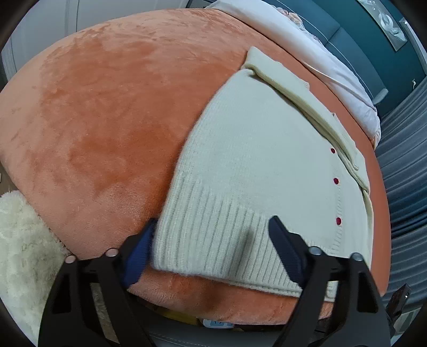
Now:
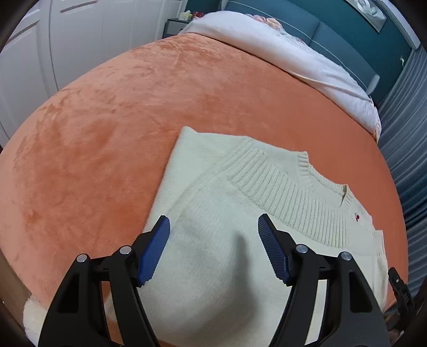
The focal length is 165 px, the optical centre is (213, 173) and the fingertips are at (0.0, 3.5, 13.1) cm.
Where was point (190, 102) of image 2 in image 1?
[219, 51]
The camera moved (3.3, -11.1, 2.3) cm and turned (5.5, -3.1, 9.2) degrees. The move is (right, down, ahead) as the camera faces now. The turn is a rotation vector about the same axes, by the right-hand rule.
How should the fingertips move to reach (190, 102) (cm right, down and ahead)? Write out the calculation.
Same point in image 1: (219, 51)
Lens distortion: too large to triangulate
Depth ≈ 30.6 cm
Right of the camera ≈ -4.5 cm
Down from the camera ≈ -14.3 cm
From the fingertips = (right, down, depth) − fingertips = (-4.5, -14.3, 30.6) − (0.0, 3.5, 13.1) = (-4.5, -17.8, 17.5) cm
Between the fingers? no
